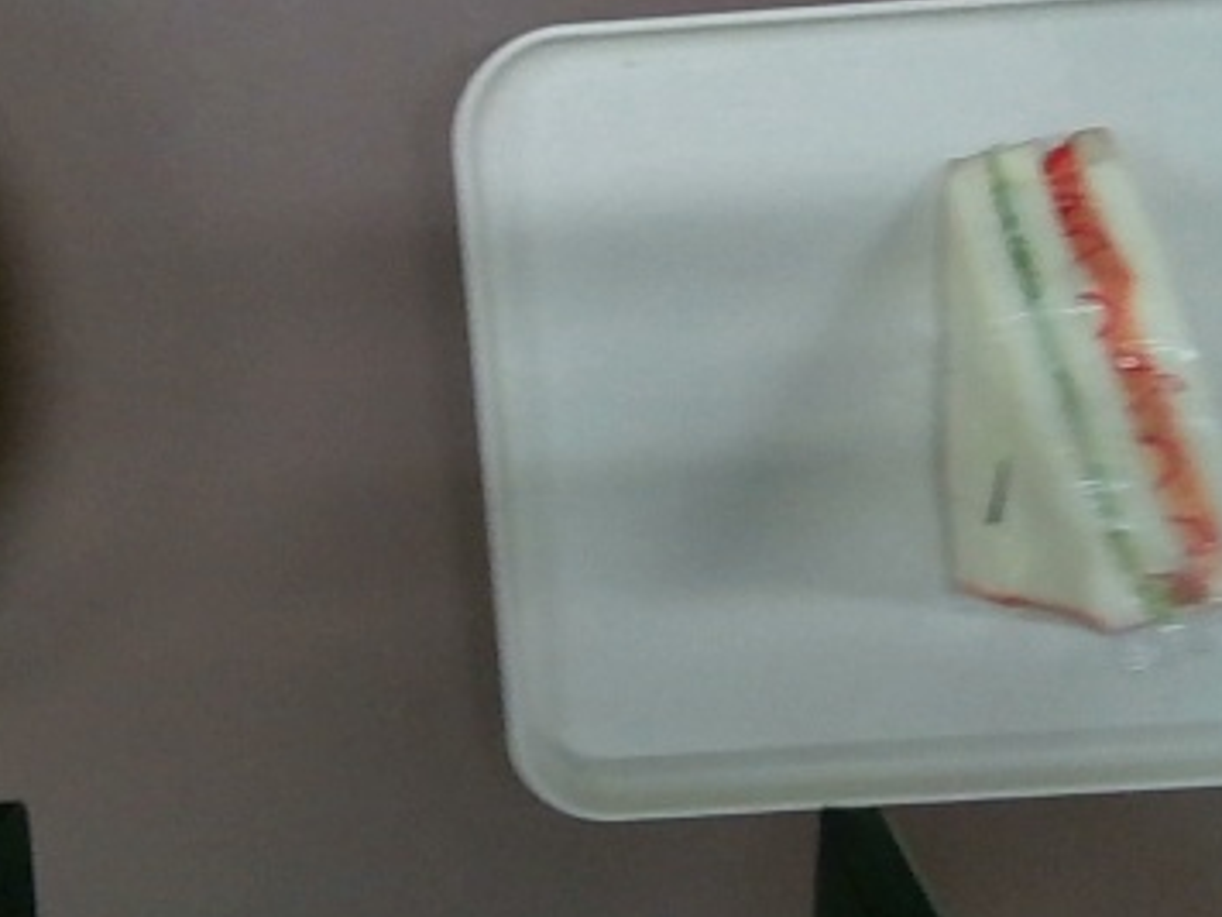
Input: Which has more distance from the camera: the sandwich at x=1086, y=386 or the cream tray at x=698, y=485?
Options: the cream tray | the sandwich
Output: the cream tray
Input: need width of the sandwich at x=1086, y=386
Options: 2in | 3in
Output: 3in
